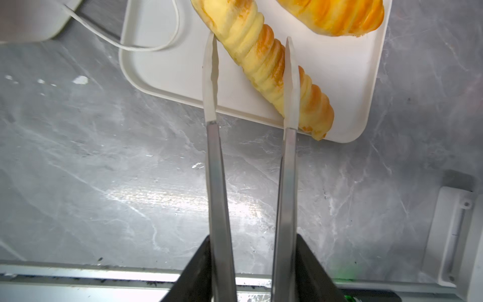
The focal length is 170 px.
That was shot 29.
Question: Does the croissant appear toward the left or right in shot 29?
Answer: Right.

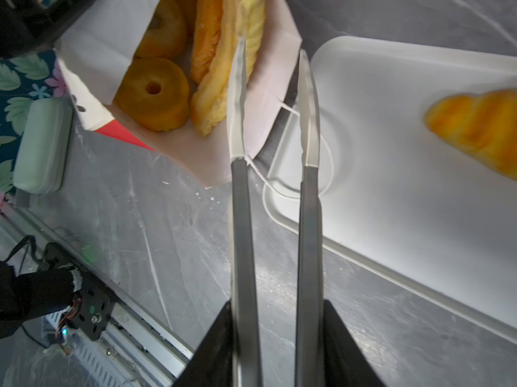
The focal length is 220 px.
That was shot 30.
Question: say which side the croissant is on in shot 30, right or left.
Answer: Right.

